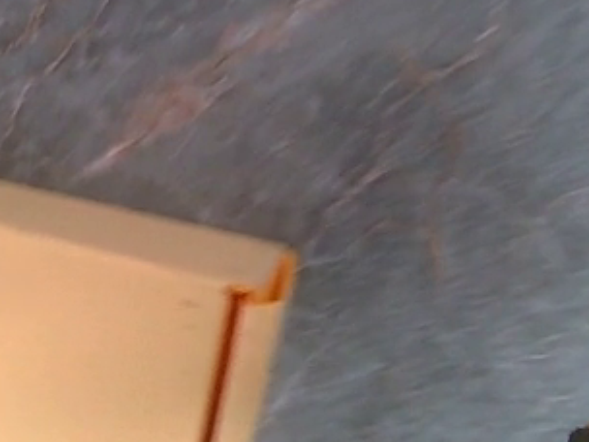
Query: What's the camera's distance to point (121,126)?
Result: 15.7 cm
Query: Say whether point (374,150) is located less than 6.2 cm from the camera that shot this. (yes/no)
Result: no
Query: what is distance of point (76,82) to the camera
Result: 15.7 cm
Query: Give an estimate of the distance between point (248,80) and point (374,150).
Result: 2.9 cm
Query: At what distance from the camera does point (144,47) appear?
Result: 15.5 cm
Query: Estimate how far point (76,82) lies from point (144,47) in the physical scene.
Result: 1.7 cm
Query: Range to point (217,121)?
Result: 15.5 cm
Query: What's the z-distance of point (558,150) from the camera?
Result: 14.9 cm
